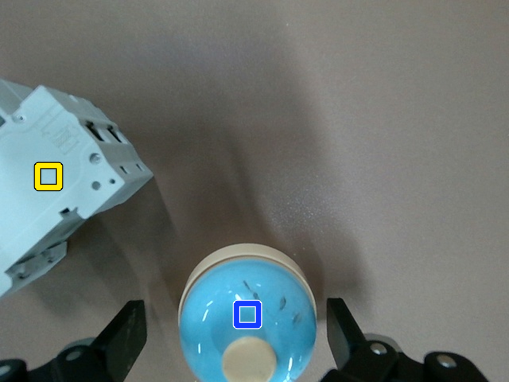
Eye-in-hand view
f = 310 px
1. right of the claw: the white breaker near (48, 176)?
no
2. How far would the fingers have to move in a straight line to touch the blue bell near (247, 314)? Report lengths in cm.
5.2
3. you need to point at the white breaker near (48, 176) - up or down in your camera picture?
up
